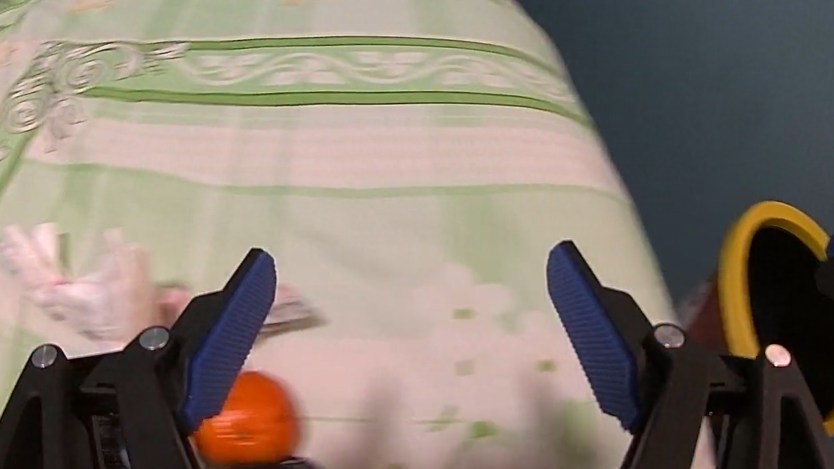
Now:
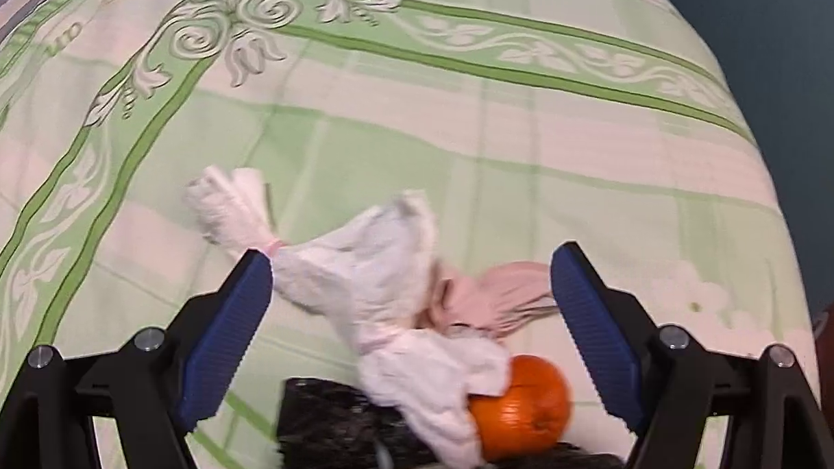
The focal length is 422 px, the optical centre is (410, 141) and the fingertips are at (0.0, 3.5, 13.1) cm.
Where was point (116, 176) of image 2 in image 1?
out of view
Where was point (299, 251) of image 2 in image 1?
[71, 287]
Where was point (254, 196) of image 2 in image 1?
[50, 246]
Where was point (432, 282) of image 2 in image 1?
[148, 306]
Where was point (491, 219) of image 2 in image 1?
[235, 243]
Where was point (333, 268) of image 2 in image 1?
[90, 298]
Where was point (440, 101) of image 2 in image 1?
[204, 137]
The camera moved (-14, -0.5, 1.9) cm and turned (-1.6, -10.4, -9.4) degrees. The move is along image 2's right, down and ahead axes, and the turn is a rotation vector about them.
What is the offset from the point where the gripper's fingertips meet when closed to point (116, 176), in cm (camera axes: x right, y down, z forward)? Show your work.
In image 1: out of view, so can't triangulate
Depth ≈ 26.7 cm
Right of the camera ≈ -22.7 cm
Down from the camera ≈ 2.7 cm
From the fingertips = (right, down, depth) - fingertips = (-22.7, 2.7, 26.7) - (0.0, 3.5, 13.1) = (-22.7, -0.8, 13.6) cm
Between the fingers? no
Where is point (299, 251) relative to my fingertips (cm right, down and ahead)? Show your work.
In image 1: (71, 287)
Lens distortion: too large to triangulate
Depth ≈ 22.1 cm
Right of the camera ≈ -6.1 cm
Down from the camera ≈ 6.0 cm
From the fingertips = (right, down, depth) - fingertips = (-6.1, 6.0, 22.1) - (0.0, 3.5, 13.1) = (-6.1, 2.5, 9.0) cm
Between the fingers? no
